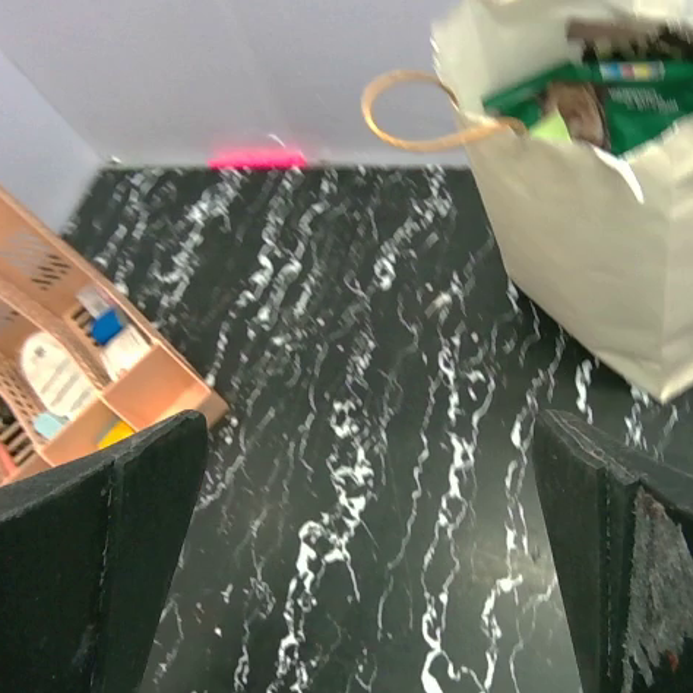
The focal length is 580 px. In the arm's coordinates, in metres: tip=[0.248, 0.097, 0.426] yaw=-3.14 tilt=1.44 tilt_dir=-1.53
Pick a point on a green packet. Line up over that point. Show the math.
Green packet: at (620, 95)
Spot straight below the gripper: (515, 619)
Gap right in the image ≈ 0.149 m
Gap up in the image ≈ 0.366 m
Image right, in the arm's axes = (cos(yaw), sin(yaw)) = (cos(-3.14), sin(-3.14)) = (-1.000, -0.002)
Image up, in the arm's axes = (-sin(yaw), cos(yaw)) = (0.002, -1.000)
Move = gap right × image right + gap up × image up = 0.149 × (-1.000, -0.002) + 0.366 × (0.002, -1.000) = (-0.148, -0.366) m
New position = tip + move = (0.248, 0.097) + (-0.148, -0.366) = (0.100, -0.269) m
Length of the move = √((-0.148)² + (-0.366)²) = 0.395 m
Lined up already (within 0.02 m)? 0.395 ≥ 0.02, so no
